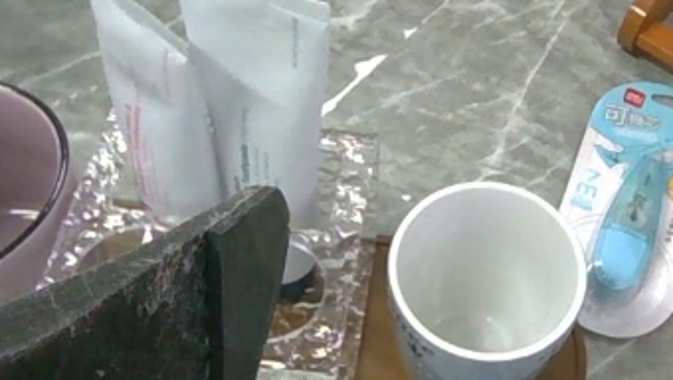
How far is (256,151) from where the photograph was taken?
29.7cm

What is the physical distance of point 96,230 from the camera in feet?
1.05

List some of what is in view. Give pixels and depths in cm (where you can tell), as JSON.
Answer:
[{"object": "white mug", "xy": [485, 297], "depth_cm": 36.0}, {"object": "clear glass cup", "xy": [331, 289]}]

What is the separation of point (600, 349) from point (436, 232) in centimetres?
13.0

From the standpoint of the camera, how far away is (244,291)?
0.14m

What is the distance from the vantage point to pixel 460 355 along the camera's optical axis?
279 mm

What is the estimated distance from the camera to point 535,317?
1.108ft

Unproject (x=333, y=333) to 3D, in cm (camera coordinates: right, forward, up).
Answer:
(0.0, 29.2, -4.6)

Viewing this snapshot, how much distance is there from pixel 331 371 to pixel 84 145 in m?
0.23

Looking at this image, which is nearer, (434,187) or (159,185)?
(159,185)

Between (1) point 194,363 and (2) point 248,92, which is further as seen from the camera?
(2) point 248,92

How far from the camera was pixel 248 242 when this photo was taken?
13.8 centimetres

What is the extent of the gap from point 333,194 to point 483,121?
177mm

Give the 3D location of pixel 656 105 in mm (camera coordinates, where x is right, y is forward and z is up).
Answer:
(184, 472, 48)

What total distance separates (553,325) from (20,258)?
18.0cm

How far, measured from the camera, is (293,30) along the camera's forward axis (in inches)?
10.02

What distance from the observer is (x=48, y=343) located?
0.09 m

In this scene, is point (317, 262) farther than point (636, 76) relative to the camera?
No
